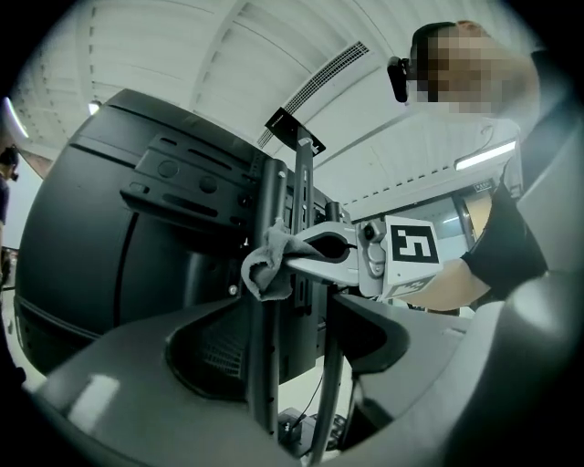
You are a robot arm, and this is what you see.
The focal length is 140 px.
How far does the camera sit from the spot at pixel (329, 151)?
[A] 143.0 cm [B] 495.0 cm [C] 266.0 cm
[A]
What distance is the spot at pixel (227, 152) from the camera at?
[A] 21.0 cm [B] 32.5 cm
[B]
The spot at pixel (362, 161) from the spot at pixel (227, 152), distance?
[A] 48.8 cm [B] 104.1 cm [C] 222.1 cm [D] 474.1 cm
[C]
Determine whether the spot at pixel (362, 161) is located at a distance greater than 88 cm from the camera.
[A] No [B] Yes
[B]
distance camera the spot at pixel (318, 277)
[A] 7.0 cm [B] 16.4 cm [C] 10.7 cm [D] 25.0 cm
[B]
